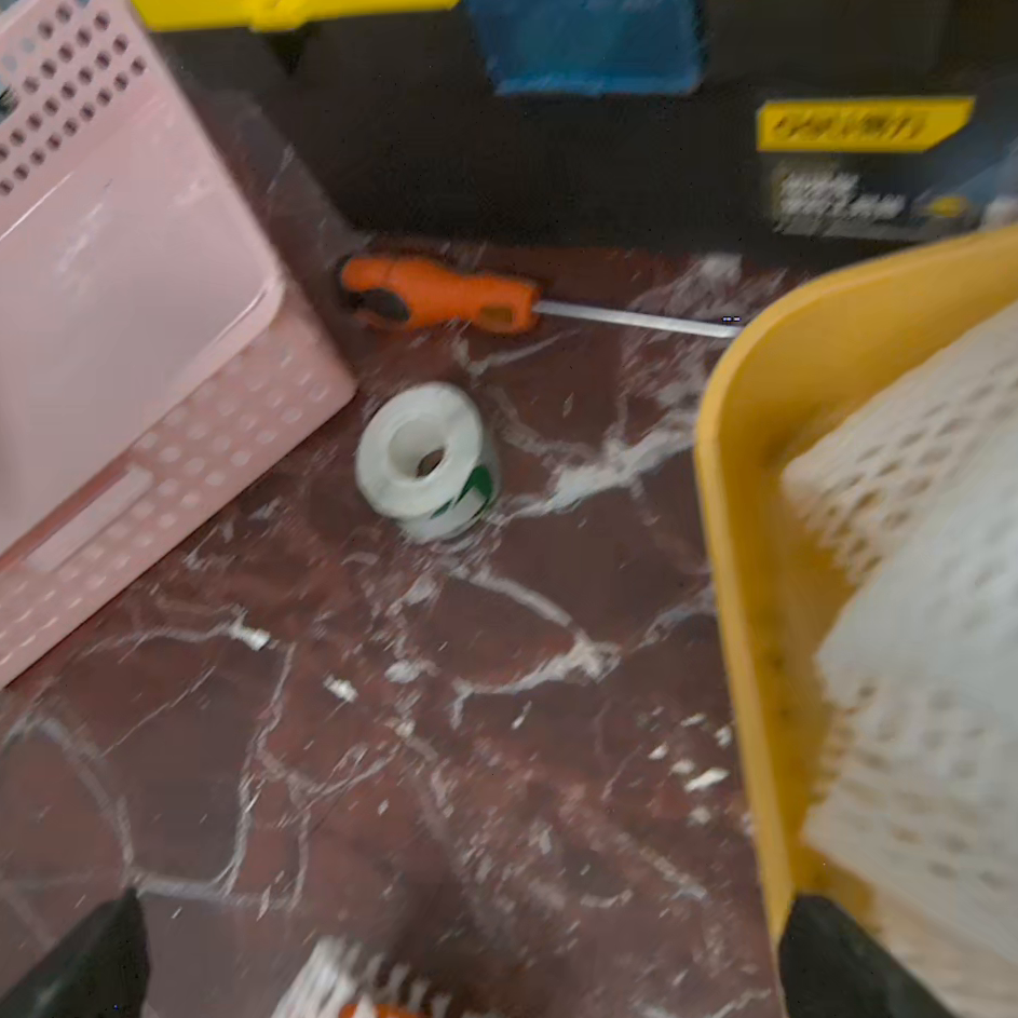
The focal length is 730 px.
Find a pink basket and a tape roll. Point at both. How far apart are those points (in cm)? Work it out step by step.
Pink basket: pixel (62, 351), depth ≈ 44.3 cm
Tape roll: pixel (422, 459), depth ≈ 30.1 cm
Gap across the image ≈ 23.7 cm
Depth gap = 44.3 - 30.1 = 14.2 cm
Straight-line distance = √(gap across the image² + depth gap²) = √(23.7² + 14.2²) = 27.6 cm
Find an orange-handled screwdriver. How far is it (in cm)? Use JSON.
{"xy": [407, 293], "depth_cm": 32.3}
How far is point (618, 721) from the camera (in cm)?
25.6
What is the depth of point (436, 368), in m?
0.336
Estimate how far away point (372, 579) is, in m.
0.312
